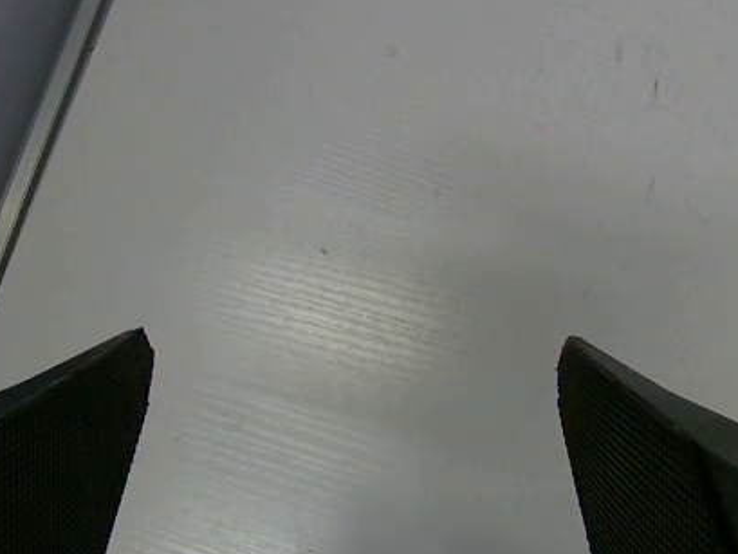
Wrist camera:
(1) Let me know the depth of pixel x=414, y=163. Measure in cm.
Solution: 36.7
(2) Tell me the distance between the camera and pixel x=237, y=412. Measure in cm.
Solution: 34.3
(3) Compute the norm of the vector from pixel x=293, y=365 to pixel x=237, y=412. Measure in cm.
Solution: 3.5
(4) How far is pixel x=442, y=545 from me, looking through this camera, in cm?
Solution: 33.0
(5) Please tell me the depth of pixel x=293, y=365 as seen from the camera. Measure in cm.
Solution: 34.7
(6) Estimate, in the real 3D scene, the distance from pixel x=442, y=545 to pixel x=316, y=35. Measure in cm.
Solution: 26.9
